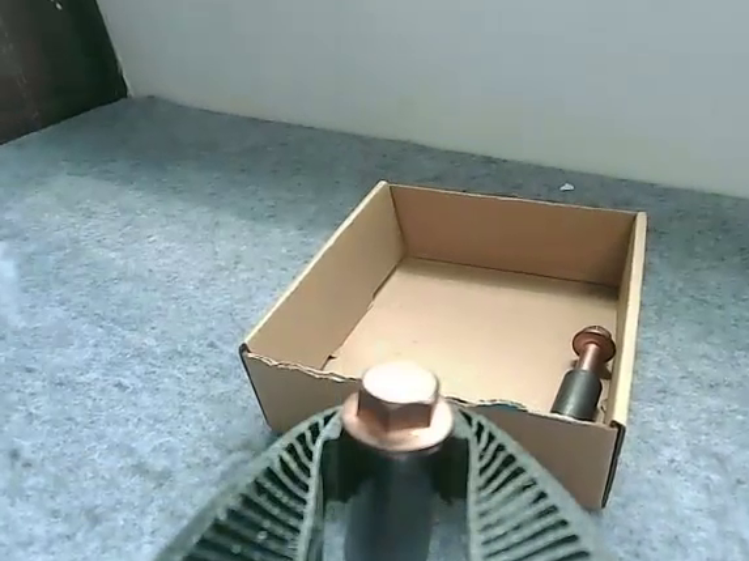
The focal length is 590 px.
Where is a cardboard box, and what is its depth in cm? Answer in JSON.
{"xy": [468, 285], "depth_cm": 34.9}
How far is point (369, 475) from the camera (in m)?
0.11
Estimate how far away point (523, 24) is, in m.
0.42
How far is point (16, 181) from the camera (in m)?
0.52
